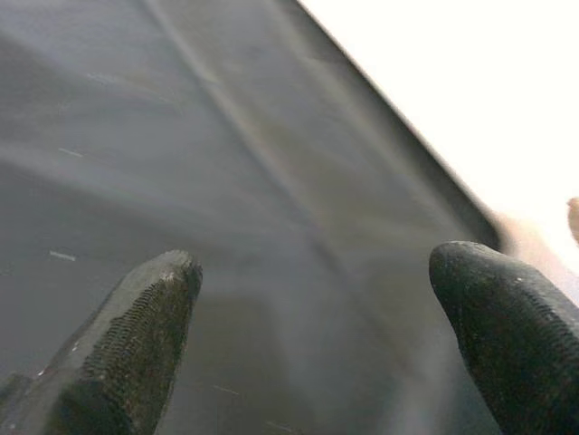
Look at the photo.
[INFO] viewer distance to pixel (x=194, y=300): 3.7 in
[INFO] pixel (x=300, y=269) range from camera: 6.8 in
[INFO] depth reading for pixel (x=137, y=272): 3.1 in
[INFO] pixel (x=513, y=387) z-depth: 2.7 in
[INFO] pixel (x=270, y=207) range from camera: 7.6 in
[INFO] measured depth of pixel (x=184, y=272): 3.4 in
